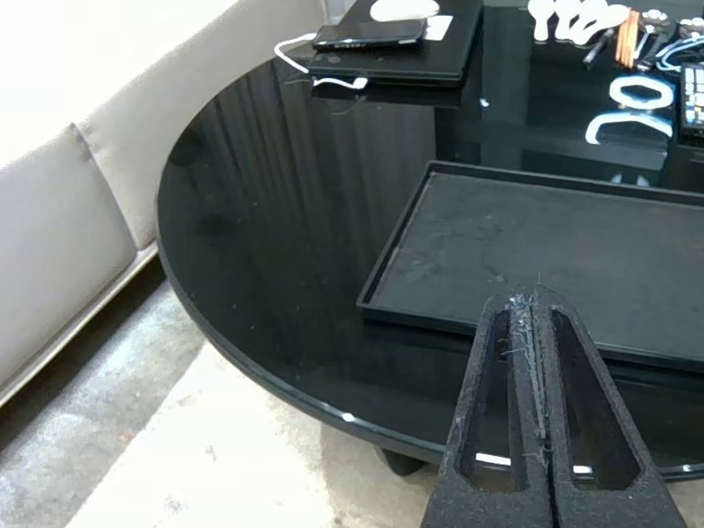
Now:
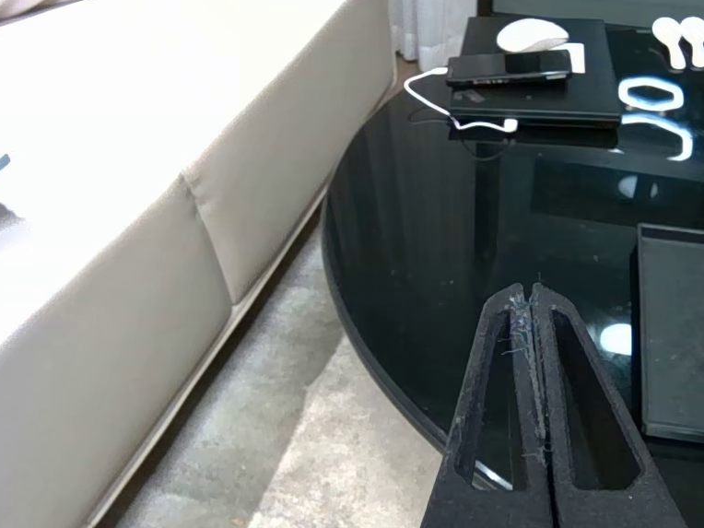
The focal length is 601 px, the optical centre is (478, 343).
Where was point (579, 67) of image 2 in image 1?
[436, 35]
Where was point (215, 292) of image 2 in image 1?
[113, 235]
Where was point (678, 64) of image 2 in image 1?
[541, 36]
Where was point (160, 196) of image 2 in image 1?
[46, 138]
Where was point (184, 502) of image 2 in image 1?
[79, 421]
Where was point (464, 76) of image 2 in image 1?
[328, 41]
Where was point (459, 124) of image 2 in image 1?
[316, 82]
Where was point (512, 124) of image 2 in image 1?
[362, 82]
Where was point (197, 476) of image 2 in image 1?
[95, 400]
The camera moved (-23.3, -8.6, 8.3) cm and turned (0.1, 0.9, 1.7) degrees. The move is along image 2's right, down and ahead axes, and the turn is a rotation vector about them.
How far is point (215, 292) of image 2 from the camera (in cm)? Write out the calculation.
Match in image 1: (113, 235)
Lens distortion: small
With the camera's turn undone = (113, 235) rotated by (-0.1, -0.9, -1.7) degrees = (97, 246)
Disparity in x = 97 - 215 = -118 px
Pixels from centre = 97 - 478 = -381 px
Depth = (focal length · move right - pixels from centre · move ahead) / disparity = (601 · (-23.3) - (-381) · 8.3) / (-118) = (-14003.3 - (-3162.3)) / (-118) = -10841 / (-118) = 91.9 cm
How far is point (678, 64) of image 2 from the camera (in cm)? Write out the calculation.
Match in image 1: (541, 36)
Lens distortion: small
With the camera's turn undone = (541, 36) rotated by (-0.1, -0.9, -1.7) degrees = (522, 36)
Disparity in x = 522 - 678 = -156 px
Pixels from centre = 522 - 478 = 44 px
Depth = (focal length · move right - pixels from centre · move ahead) / disparity = (601 · (-23.3) - 44 · 8.3) / (-156) = (-14003.3 - 365.2) / (-156) = -14368.5 / (-156) = 92.1 cm
